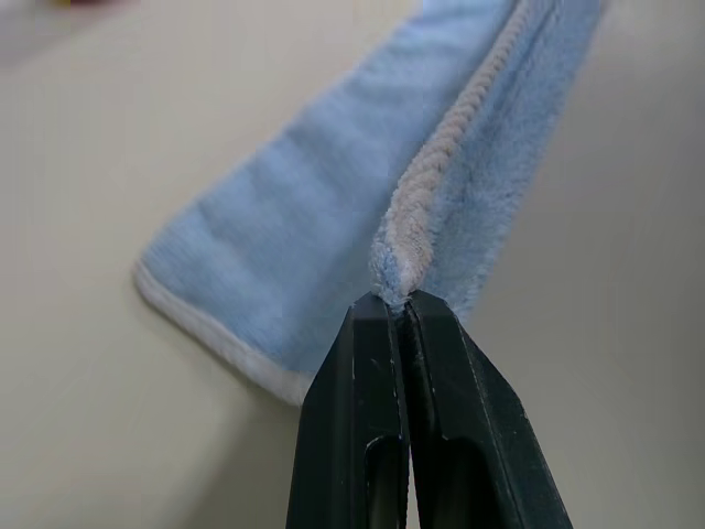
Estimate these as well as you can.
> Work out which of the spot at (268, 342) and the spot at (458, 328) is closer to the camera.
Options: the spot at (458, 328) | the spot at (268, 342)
the spot at (458, 328)
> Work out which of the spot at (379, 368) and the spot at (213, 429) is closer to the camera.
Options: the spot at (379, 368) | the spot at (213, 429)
the spot at (379, 368)
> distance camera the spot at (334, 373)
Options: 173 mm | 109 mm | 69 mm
69 mm
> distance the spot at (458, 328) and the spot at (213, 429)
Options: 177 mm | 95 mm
95 mm
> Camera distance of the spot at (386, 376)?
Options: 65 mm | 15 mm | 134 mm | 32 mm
65 mm
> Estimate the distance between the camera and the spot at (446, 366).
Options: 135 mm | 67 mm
67 mm
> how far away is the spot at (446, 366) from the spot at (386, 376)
10 mm
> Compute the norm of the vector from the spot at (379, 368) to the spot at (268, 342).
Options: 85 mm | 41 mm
85 mm
